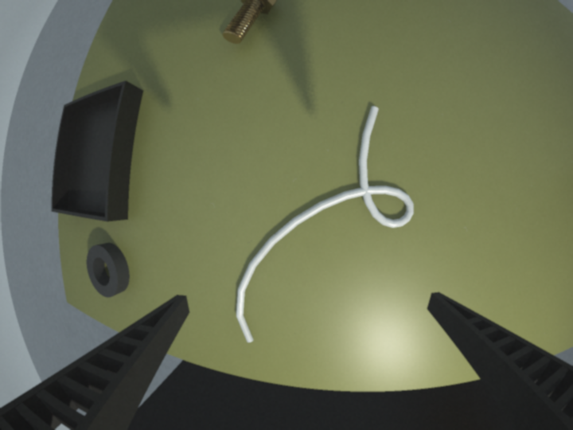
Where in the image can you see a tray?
(92, 154)

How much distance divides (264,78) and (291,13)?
3.27 inches

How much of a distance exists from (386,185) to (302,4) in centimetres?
19.7

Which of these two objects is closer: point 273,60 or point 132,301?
point 273,60

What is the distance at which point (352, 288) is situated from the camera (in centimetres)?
18.2

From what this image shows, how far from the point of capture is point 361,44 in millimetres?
168

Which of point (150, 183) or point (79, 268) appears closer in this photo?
point (150, 183)

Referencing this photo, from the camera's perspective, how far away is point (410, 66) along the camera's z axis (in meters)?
0.163

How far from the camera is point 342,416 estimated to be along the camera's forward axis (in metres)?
0.449

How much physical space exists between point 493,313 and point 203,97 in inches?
13.89

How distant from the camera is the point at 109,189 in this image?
0.180 m

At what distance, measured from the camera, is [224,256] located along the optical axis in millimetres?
196

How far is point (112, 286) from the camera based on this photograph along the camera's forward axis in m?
0.197

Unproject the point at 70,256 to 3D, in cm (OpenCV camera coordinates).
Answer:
(-30.0, 5.7, 23.2)

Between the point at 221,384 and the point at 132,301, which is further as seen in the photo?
the point at 221,384

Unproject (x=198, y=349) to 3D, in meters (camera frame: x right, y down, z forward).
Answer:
(-0.090, 0.138, 0.207)

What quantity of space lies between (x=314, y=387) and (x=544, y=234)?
0.964 ft

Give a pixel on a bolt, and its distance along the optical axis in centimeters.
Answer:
[246, 18], 15.9 centimeters

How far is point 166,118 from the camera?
19.8 centimetres
